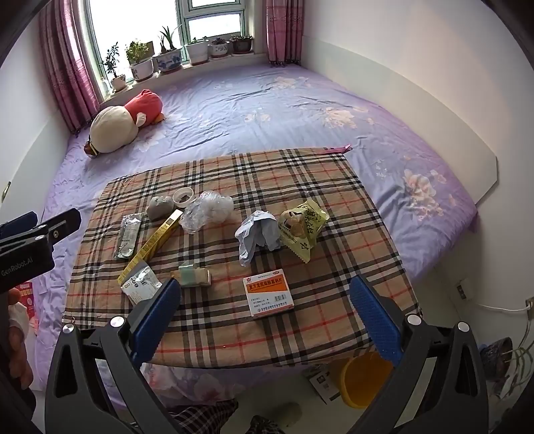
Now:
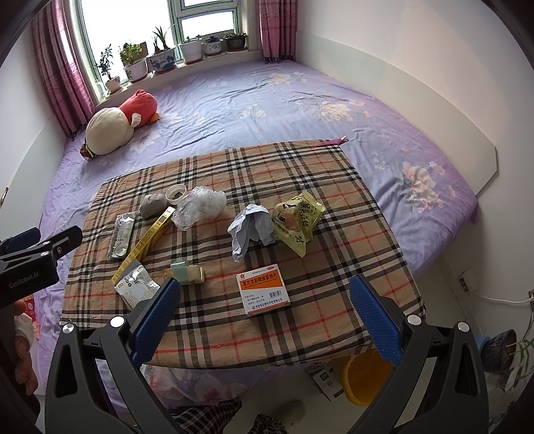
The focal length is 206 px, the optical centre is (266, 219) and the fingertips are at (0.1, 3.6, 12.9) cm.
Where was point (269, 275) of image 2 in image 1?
[274, 280]
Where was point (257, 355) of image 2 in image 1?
[261, 355]
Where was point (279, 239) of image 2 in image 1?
[284, 244]
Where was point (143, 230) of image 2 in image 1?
[150, 232]
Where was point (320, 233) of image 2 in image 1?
[324, 240]
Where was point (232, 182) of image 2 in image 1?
[239, 187]
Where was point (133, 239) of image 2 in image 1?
[140, 240]
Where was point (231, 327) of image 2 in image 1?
[236, 328]
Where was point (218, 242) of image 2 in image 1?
[224, 246]
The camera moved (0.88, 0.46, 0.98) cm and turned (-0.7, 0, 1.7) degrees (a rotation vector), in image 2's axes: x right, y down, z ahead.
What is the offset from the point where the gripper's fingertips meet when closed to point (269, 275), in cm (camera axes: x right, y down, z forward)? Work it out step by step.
In image 1: (274, 280)
Lens distortion: small
With the camera's turn undone = (274, 280) rotated by (0.7, 0, -1.7) degrees = (276, 277)
Shift in x = 276 - 269 = 7 px, too small to triangulate
Estimated depth: about 22.7 cm
Right of the camera = (x - centre x) * depth / focal length = (269 - 266) * 22.7 / 206 = 0.3 cm
Down from the camera = (y - centre y) * depth / focal length = (275 - 219) * 22.7 / 206 = 6.2 cm
Offset = (right, down, depth) - fingertips = (0.3, 6.2, 22.7) - (0.1, 3.6, 12.9) = (0.2, 2.6, 9.8) cm
Between the fingers? no
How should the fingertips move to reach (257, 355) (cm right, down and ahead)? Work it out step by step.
In image 1: (261, 355)
Lens distortion: too large to triangulate
Estimated depth: about 18.6 cm
Right of the camera: about -0.9 cm
Down from the camera: about 14.6 cm
Offset = (right, down, depth) - fingertips = (-0.9, 14.6, 18.6) - (0.1, 3.6, 12.9) = (-1.0, 11.0, 5.7) cm
Between the fingers? no
